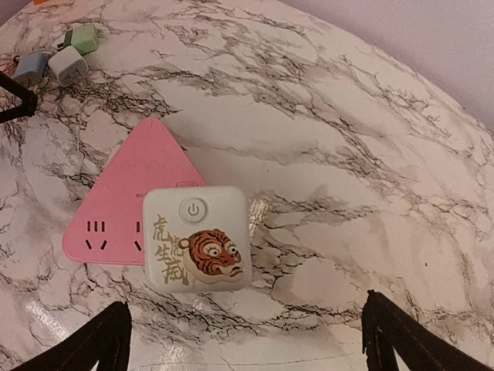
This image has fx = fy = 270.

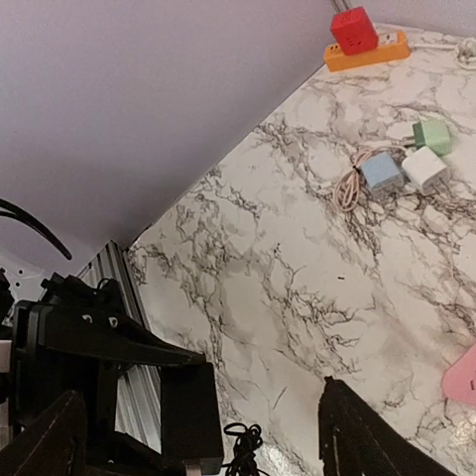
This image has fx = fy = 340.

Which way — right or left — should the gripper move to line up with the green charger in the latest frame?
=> right
